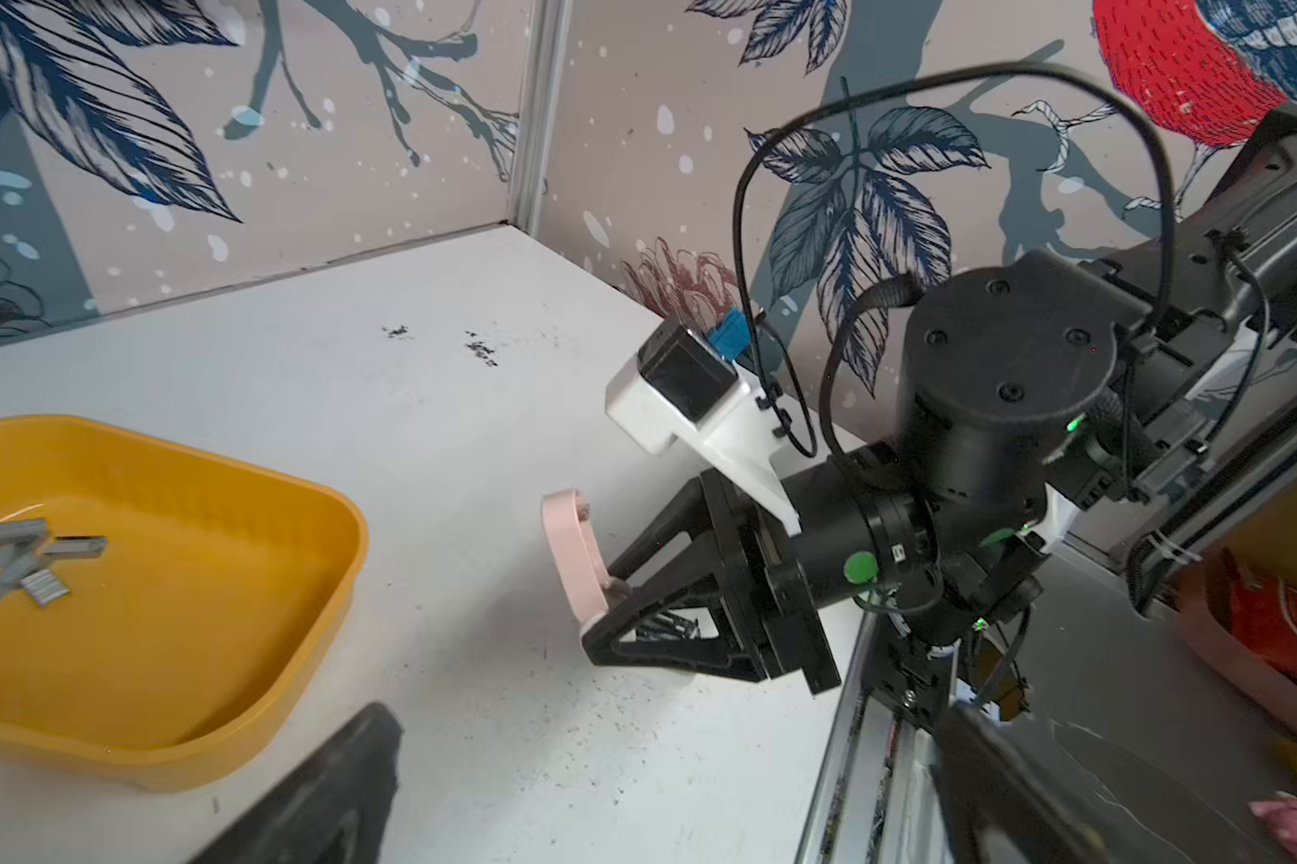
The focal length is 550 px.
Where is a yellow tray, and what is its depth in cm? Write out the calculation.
Location: (145, 681)
Edge pixels: (61, 767), (145, 436)
Size in the image = √((145 − 61)² + (767 − 436)²) = 341 px
Physical size ≈ 18.8 cm
Depth = focal length × physical size / size in the image = 550 × 18.8 / 341 = 30.3 cm
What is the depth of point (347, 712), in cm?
33.5
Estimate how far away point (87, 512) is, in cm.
36.8
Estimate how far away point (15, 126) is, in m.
0.433
